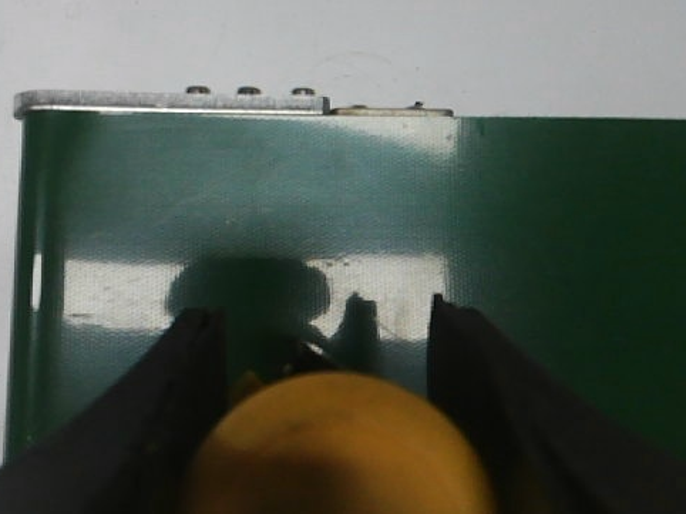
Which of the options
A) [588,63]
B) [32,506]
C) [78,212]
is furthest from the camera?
[588,63]

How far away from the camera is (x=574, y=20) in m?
0.261

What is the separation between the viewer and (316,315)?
175mm

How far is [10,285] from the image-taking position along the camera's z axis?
9.23 inches

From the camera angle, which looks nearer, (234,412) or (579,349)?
(234,412)

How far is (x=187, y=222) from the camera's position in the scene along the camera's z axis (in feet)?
0.569

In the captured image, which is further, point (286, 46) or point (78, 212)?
point (286, 46)

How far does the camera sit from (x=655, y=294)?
18.4 cm

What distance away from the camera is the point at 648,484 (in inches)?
2.87

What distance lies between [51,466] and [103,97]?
118 millimetres

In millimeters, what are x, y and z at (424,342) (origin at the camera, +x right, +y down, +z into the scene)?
(20, 21, 177)

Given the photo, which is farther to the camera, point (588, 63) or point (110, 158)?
point (588, 63)

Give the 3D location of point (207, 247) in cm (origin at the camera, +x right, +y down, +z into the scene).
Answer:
(-3.4, -0.2, 17.4)

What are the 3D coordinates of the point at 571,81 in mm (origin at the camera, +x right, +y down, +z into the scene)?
(85, -65, 259)

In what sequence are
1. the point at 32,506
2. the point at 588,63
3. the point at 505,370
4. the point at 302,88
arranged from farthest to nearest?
the point at 588,63, the point at 302,88, the point at 505,370, the point at 32,506

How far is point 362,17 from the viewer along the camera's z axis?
25.2 cm

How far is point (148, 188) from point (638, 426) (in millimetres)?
136

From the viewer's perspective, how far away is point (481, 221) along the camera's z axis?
0.593 ft

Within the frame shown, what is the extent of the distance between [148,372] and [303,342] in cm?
7.9

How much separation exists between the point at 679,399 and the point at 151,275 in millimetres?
135

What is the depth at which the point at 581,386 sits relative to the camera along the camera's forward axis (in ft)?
0.592

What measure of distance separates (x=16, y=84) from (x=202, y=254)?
0.118 metres

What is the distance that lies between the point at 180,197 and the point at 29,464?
0.105 meters
